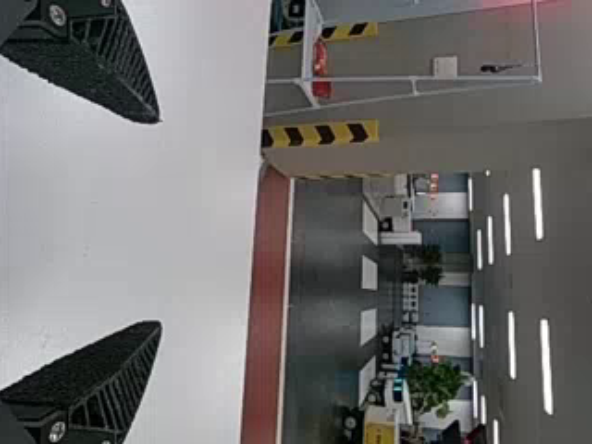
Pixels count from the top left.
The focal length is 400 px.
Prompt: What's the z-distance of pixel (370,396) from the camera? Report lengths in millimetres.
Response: Around 7027 millimetres.

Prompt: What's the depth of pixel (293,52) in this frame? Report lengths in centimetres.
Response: I'd say 244.0 centimetres.

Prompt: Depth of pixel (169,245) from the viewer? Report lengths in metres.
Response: 0.434 metres from the camera.

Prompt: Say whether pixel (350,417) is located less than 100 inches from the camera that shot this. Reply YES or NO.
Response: NO

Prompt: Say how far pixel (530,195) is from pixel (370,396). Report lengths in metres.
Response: Around 4.422 metres, point to point.

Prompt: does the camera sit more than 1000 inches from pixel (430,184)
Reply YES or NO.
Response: NO

